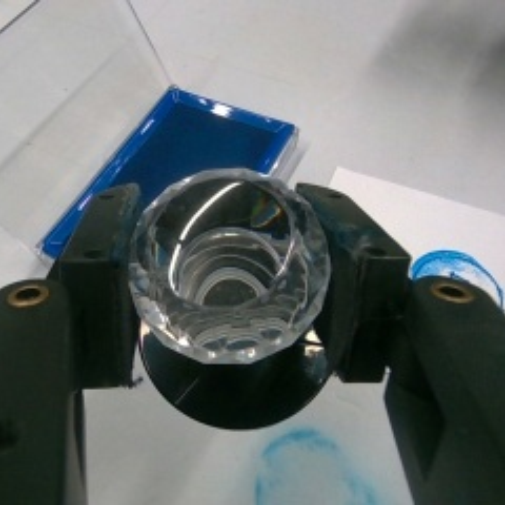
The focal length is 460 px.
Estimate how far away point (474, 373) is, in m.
0.060
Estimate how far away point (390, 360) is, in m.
0.086
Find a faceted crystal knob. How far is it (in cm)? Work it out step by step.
Location: (228, 259)
Opposite edges: (229, 169), (229, 362)
Size in the image = 362 - 169 = 193 px
Actual size ≈ 4.2 cm
Depth = focal length * actual size / size in the image = 460 * 4.2 / 193 = 10.0 cm
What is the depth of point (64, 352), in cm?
6.5
